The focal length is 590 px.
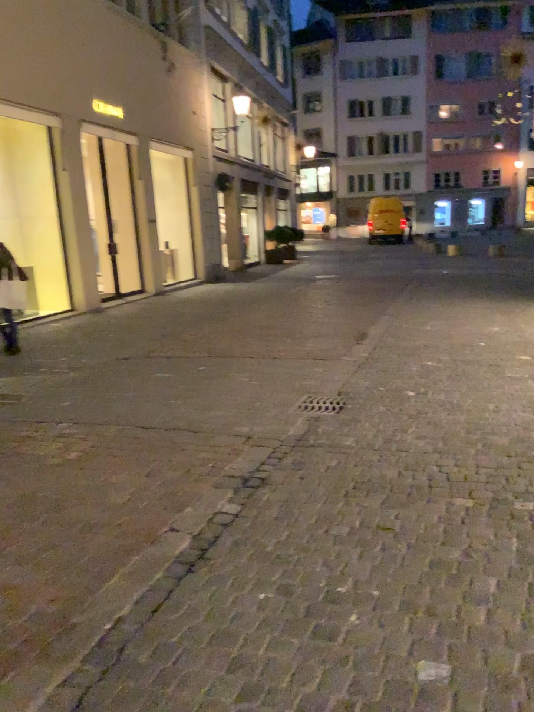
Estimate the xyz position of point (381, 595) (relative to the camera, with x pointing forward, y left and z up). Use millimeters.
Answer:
(2119, -415, -889)

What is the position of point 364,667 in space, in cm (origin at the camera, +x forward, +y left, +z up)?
(177, -30, -96)

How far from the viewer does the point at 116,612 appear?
2158 millimetres

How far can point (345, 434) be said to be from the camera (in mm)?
3902

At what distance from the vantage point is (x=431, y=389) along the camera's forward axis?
4699 mm

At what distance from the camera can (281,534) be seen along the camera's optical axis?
2.64m

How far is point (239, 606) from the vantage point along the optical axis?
2.13 meters

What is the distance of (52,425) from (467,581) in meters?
3.19

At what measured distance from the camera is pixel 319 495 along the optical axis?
119 inches

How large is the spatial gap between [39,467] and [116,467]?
0.48 meters

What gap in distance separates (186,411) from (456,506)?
7.80 ft

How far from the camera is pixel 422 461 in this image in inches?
131

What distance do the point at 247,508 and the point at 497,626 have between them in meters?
1.32

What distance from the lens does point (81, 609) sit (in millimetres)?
2184

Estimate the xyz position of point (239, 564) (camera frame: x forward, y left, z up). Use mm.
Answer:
(2412, 109, -887)

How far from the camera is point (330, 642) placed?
1.89 m

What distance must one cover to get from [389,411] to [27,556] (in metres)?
2.62
